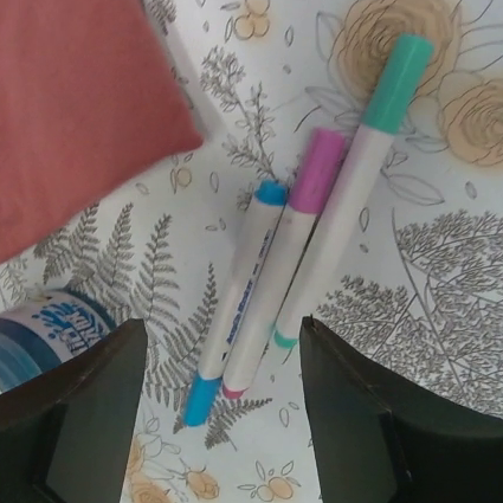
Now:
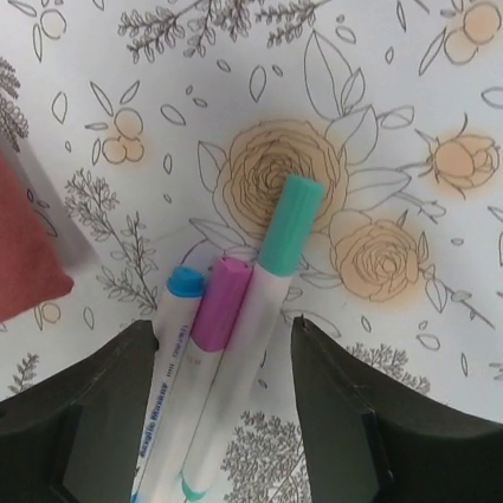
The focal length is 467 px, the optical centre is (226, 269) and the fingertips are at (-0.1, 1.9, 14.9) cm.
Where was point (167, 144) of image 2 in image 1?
[289, 18]
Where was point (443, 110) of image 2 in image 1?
out of view
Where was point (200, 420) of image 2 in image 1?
[293, 281]
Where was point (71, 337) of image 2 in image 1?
[199, 200]
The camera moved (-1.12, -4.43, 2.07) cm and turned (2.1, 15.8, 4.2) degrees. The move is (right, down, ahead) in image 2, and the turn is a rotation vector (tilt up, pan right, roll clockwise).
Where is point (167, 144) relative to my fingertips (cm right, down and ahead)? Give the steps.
In image 1: (289, 18)
Lens distortion: small
Corrected for the turn = (289, 18) rotated by (-2.1, -15.8, -4.2) degrees = (142, 39)
Parallax in y = 39 - 144 = -105 px
Pixels from centre = 39 - 269 = -230 px
Depth = (focal length * move down - pixels from centre * move ahead) / parallax = (467 * (-4.43) - (-230) * 2.07) / (-105) = (-2068.81 - (-476.1)) / (-105) = -1592.71 / (-105) = 15.2 cm
Right of the camera = (x - centre x) * depth / focal length = (167 - 226) * 15.2 / 467 = -1.9 cm
Down from the camera = (y - centre y) * depth / focal length = (144 - 269) * 15.2 / 467 = -4.1 cm
From the fingertips = (right, down, depth) - fingertips = (-1.9, -4.1, 15.2) - (-0.1, 1.9, 14.9) = (-1.8, -6.0, 0.3) cm
Would closing now pinch that exact spot? no
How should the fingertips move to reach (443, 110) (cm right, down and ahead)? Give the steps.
In image 1: out of view, so can't triangulate
Depth: about 13.7 cm
Right of the camera = (x - centre x) * depth / focal length = (443 - 226) * 13.7 / 467 = 6.4 cm
Down from the camera = (y - centre y) * depth / focal length = (110 - 269) * 13.7 / 467 = -4.7 cm
From the fingertips = (right, down, depth) - fingertips = (6.4, -4.7, 13.7) - (-0.1, 1.9, 14.9) = (6.5, -6.6, -1.2) cm
Would closing now pinch that exact spot? no
